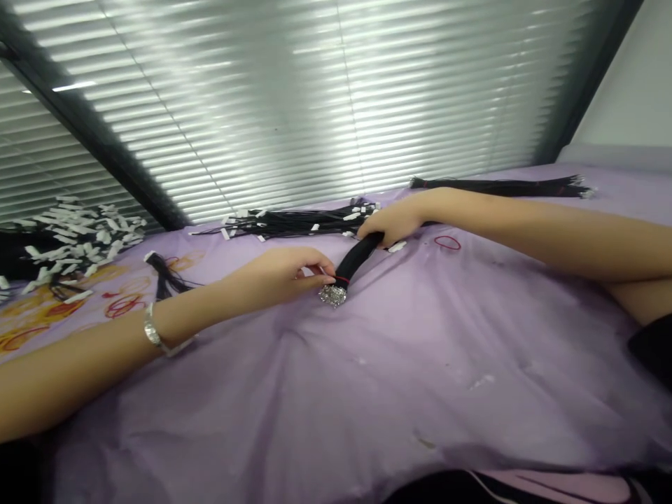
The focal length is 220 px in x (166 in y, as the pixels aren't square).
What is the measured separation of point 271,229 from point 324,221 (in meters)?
0.120

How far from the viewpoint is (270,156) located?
53.2 centimetres

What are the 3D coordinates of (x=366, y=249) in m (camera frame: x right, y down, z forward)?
(0.040, -0.004, 0.294)

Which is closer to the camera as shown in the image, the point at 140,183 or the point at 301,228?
the point at 301,228

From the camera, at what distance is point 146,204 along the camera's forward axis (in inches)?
21.29

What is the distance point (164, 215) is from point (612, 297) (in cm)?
81.0

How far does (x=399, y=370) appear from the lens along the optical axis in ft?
0.559

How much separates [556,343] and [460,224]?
0.150 metres

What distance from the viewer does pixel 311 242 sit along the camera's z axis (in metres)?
0.379

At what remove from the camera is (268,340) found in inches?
8.60

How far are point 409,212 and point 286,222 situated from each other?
29.2 centimetres

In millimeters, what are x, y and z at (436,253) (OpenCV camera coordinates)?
(135, 2, 293)

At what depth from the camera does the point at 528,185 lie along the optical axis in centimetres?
43.8

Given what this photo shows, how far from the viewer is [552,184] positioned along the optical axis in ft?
1.347

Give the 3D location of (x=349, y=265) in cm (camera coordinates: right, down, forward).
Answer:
(1.7, 2.2, 27.8)

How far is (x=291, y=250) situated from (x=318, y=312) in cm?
9.6

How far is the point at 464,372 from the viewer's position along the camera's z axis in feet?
0.529

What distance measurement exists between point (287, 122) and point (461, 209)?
483 mm

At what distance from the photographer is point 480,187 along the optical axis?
49.2 centimetres
